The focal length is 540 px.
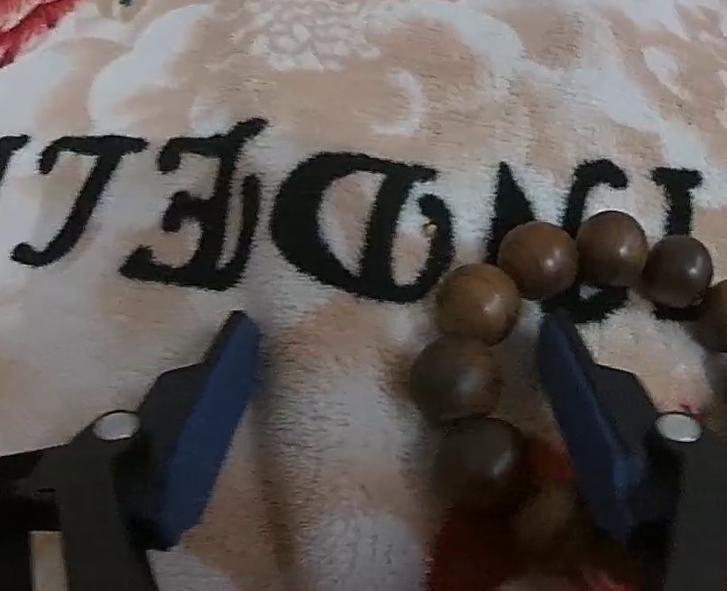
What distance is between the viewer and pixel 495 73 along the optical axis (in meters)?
0.164

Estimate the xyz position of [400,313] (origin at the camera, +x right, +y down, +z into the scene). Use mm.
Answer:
(9, 4, 127)

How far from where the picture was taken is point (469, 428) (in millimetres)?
104

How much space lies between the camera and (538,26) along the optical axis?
17.5 centimetres

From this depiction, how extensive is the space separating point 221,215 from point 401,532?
0.294 ft

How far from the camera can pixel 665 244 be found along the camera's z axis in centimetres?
12.4

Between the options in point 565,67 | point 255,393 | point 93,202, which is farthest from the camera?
point 565,67

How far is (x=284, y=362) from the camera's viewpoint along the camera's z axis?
12.0 cm

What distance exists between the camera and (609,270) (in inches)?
4.87

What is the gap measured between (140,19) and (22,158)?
0.074 m

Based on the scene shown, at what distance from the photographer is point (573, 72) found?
0.163m

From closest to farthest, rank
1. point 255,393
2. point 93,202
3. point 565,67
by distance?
point 255,393 < point 93,202 < point 565,67

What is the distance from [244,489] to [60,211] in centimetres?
9.6

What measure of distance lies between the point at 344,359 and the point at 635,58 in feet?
0.494

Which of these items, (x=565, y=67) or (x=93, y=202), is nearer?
(x=93, y=202)

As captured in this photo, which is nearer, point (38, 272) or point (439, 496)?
point (439, 496)

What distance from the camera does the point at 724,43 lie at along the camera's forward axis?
0.581 ft

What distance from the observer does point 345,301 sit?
127 millimetres

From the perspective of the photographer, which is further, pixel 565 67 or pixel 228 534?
pixel 565 67

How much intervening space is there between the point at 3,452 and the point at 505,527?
0.113 m

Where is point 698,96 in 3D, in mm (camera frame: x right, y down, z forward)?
(122, -67, 161)

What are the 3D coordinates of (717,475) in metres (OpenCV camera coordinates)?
(0.050, 0.029, 0.065)

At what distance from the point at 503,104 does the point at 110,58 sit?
0.462ft
